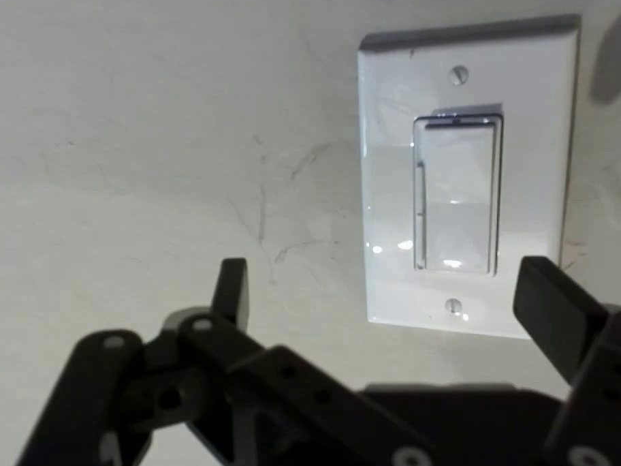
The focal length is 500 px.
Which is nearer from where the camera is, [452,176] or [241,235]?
[452,176]

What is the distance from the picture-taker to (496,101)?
191 millimetres

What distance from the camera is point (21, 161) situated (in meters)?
0.282

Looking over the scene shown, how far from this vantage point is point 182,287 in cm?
27.3

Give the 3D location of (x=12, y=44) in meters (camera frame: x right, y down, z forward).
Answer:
(-0.158, -0.100, 0.259)

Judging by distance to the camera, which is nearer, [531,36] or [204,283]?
[531,36]

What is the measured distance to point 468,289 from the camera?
21.6 cm

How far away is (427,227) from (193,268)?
127 millimetres

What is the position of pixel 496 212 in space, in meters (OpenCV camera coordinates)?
(0.074, -0.008, 0.202)

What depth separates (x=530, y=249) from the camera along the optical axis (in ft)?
0.667

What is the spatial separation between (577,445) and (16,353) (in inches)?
14.13

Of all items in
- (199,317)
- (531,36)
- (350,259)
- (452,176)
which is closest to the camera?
(199,317)

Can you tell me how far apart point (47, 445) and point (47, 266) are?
0.253 metres

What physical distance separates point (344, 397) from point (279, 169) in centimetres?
16.0

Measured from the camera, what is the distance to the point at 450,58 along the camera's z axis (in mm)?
192

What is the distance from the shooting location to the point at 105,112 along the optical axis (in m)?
0.254

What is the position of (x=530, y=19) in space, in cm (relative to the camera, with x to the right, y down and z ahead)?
(8.0, -7.8, 18.5)

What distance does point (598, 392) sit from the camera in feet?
0.293

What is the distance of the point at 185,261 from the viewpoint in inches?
10.53

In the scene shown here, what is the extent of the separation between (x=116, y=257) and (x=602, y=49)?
0.250 metres

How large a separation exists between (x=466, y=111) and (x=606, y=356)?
118 mm

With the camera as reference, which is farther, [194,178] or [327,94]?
[194,178]

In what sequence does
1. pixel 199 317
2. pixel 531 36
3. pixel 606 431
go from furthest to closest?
pixel 531 36, pixel 199 317, pixel 606 431
